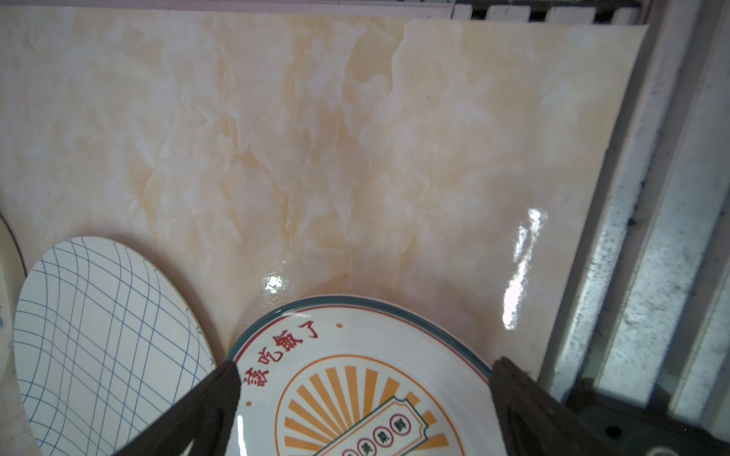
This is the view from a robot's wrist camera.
Q: Find the distance between the blue-gridded plate near (103,339) and the spot at pixel (435,163).
A: ~305mm
Q: Find the distance between the spot at pixel (581,235) and the orange sunburst plate near (356,394).
A: ~148mm
Q: Find the distance between the spot at pixel (375,408) and the spot at pixel (541,352).
A: ~98mm
Q: Find the distance between the spot at pixel (99,29) and the spot at pixel (152,247).
A: ~164mm
Q: Work out how far the orange sunburst plate near (356,394) is from the camera's viewpoint.
A: ~157mm
Q: Of the blue-gridded plate near (103,339) and the spot at pixel (435,163), which one is farther from the camera?
A: the blue-gridded plate near (103,339)
Q: Can you tell how far the spot at pixel (334,347) is from the camera?
A: ~154mm
Q: What's the camera's distance to the spot at pixel (541,352)?
A: ~133mm
